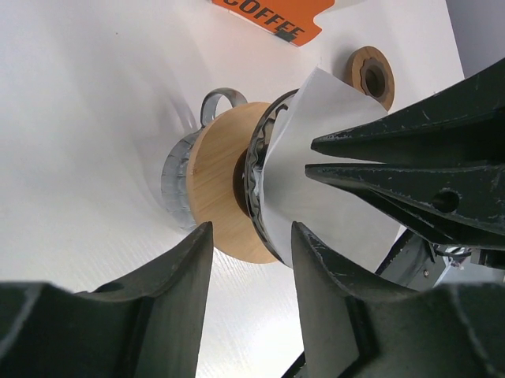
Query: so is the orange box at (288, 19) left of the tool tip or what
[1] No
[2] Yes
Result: 1
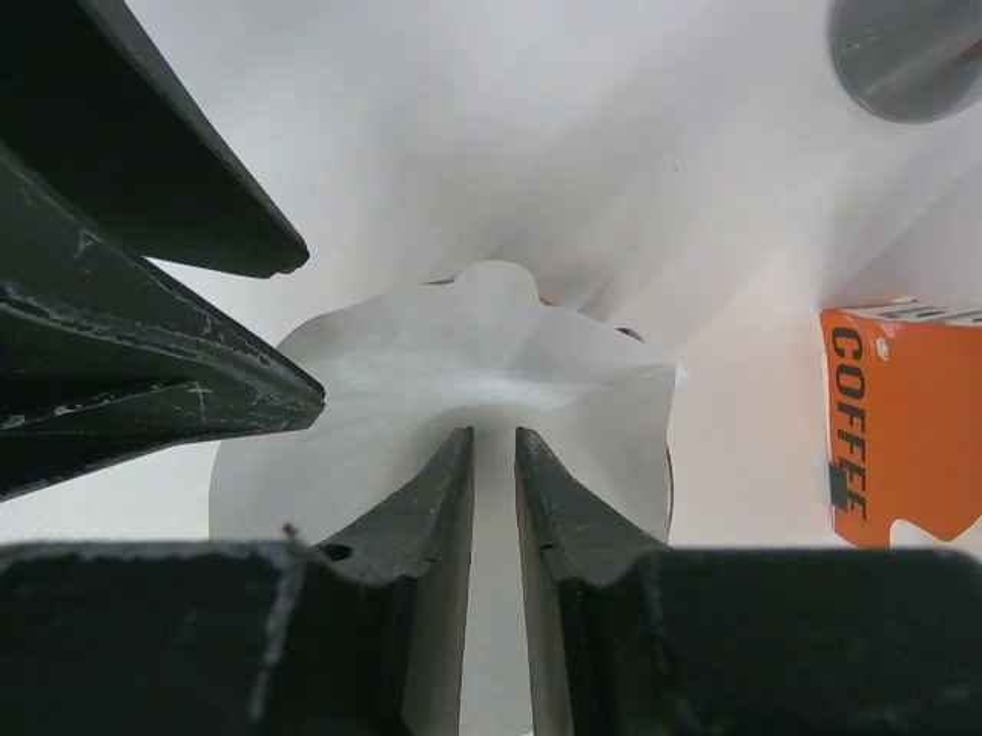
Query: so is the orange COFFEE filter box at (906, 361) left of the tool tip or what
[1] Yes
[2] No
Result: 2
